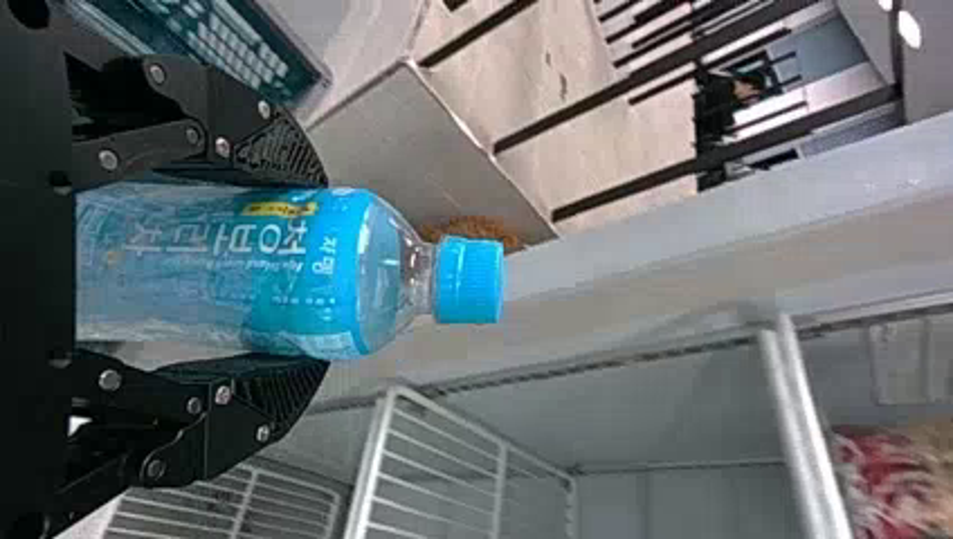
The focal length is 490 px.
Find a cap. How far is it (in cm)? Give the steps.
Location: (468, 302)
Opposite edges: (468, 241), (468, 322)
Apparent span = 322 - 241 = 81 px
Actual span ~ 3.0 cm
Depth = focal length * actual span / apparent span = 490 * 3.0 / 81 = 18.1 cm
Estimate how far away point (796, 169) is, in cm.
22.9
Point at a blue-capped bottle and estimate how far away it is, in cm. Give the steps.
Location: (295, 270)
Opposite edges: (287, 352), (291, 191)
Apparent span = sqrt((291 - 287)**2 + (352 - 191)**2) = 161 px
Actual span ~ 5.5 cm
Depth = focal length * actual span / apparent span = 490 * 5.5 / 161 = 16.7 cm
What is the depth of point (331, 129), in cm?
117.1
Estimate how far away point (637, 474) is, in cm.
57.4
